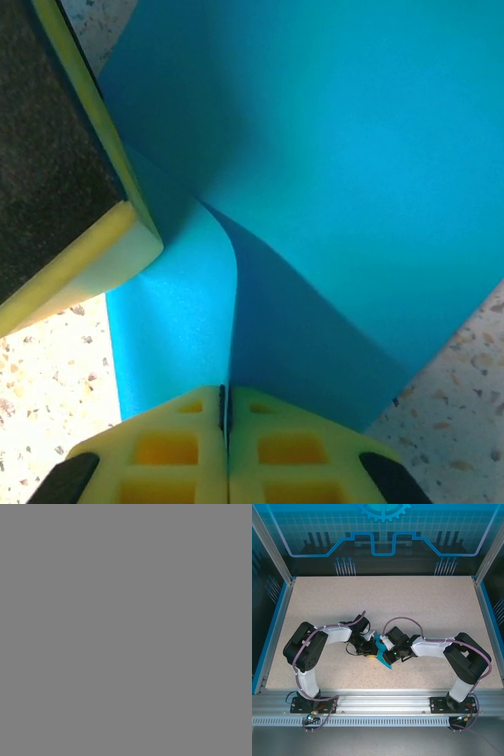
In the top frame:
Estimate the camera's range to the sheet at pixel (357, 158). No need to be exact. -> 85 mm.
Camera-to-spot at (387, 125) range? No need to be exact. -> 83 mm.
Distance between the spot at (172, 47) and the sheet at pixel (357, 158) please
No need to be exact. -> 50 mm.
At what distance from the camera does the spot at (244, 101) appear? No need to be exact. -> 90 mm.
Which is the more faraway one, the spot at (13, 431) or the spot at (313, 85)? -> The spot at (13, 431).
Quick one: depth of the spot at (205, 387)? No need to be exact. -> 88 mm.
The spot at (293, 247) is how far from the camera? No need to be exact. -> 89 mm.
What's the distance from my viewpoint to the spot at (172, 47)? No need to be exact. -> 94 mm.
